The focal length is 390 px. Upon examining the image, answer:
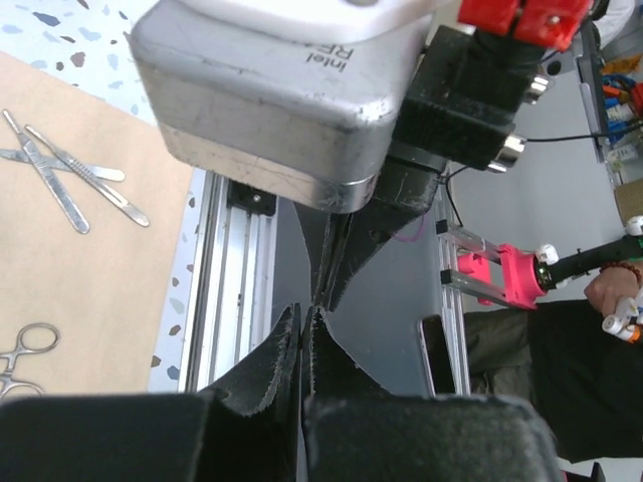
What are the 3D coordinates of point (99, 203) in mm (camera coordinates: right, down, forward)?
(-227, -41, 386)

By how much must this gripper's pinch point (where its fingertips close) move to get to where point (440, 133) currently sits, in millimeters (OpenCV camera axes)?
(42, -58, -32)

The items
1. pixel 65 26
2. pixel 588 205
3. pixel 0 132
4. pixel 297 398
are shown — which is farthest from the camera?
pixel 588 205

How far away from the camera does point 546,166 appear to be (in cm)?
218.1

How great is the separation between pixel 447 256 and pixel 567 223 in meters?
1.586

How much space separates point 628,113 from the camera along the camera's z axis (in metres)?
2.037

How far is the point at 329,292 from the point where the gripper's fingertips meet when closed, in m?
0.050

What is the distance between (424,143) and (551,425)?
0.998m

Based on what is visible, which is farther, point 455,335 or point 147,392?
point 455,335

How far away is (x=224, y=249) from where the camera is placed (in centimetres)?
47.6

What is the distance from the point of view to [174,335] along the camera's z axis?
408mm

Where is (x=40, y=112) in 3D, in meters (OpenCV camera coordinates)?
(-0.274, -0.125, 0.368)

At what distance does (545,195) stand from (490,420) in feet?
8.029

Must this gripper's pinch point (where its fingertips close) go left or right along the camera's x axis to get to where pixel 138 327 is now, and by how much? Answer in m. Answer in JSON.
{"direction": "left", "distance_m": 0.179}

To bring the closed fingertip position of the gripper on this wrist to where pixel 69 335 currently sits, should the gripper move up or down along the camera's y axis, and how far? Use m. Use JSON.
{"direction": "down", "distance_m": 0.056}

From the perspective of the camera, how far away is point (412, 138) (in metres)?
0.121

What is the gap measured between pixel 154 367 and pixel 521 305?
873 mm

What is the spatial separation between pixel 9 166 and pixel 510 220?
2312 mm

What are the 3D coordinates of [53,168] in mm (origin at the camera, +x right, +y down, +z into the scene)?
(-258, -72, 364)

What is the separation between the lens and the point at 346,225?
6.29 inches

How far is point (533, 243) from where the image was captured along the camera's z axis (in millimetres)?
2131

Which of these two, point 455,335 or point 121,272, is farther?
point 455,335

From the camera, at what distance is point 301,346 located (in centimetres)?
10.3

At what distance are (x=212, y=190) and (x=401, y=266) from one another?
1.254 ft

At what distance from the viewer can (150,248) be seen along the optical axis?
1.348 feet

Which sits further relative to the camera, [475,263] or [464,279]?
[475,263]

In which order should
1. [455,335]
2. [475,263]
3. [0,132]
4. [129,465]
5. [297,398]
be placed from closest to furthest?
[129,465] → [297,398] → [0,132] → [455,335] → [475,263]
